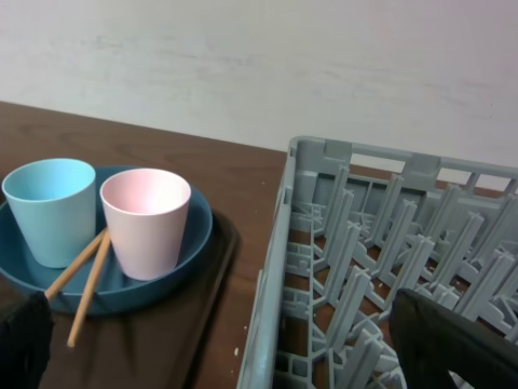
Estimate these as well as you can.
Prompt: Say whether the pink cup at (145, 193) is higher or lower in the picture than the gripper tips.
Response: Higher

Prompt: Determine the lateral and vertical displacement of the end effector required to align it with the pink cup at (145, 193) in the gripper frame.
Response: Left 6 cm and down 6 cm

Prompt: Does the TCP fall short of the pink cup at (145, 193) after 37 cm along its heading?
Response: No

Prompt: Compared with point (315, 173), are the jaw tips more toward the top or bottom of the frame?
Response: Bottom

